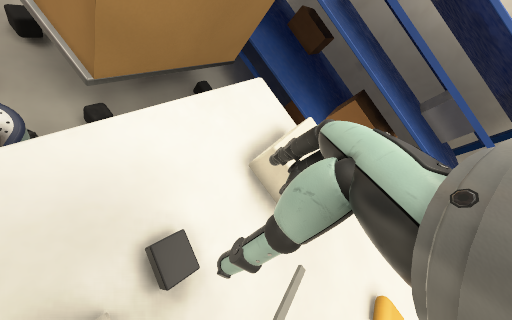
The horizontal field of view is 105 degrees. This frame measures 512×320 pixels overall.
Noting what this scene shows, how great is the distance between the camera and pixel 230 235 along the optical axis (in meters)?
0.301

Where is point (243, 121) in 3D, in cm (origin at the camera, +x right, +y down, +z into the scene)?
(-2.7, -8.3, 42.5)

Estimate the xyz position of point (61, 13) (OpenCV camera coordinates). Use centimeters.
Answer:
(-64.9, -48.9, 65.6)

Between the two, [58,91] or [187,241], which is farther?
[58,91]

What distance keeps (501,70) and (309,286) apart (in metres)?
1.892

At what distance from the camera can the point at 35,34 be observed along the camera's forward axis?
103.5 centimetres

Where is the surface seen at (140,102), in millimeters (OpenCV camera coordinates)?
(-745, -371, 1268)

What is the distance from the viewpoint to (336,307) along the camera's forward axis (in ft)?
1.212

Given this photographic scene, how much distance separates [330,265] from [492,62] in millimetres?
1901

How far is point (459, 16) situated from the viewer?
1.348 meters

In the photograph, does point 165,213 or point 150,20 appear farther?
point 150,20

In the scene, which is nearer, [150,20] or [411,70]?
[150,20]

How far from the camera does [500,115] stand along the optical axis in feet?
7.283

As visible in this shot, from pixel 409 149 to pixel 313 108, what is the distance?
170.6 cm

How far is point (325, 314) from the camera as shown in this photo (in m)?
0.348

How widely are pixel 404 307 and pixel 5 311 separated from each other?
2.384ft

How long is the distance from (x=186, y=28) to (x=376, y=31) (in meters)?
2.674

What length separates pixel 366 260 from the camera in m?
0.489

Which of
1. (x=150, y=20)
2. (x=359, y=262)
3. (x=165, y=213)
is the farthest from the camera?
(x=150, y=20)

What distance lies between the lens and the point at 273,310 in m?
0.294

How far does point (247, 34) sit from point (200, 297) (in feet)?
4.269

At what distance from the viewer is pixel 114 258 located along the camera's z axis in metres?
0.211

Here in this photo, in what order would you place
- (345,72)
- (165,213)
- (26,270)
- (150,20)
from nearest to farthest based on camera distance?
(26,270) < (165,213) < (150,20) < (345,72)
